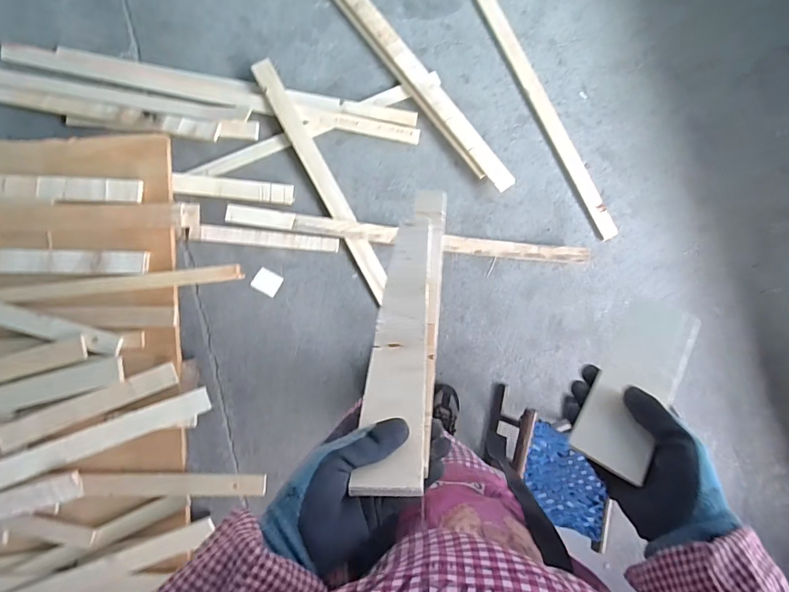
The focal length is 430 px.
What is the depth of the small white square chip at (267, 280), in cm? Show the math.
Endpoints: (254, 275), (279, 289)
True size ≈ 7.7 cm
Size in pixels = √((279 - 254)² + (289 - 275)²) = 29 px
Depth = focal length × true size / size in pixels = 430 × 7.7 / 29 = 114.2 cm
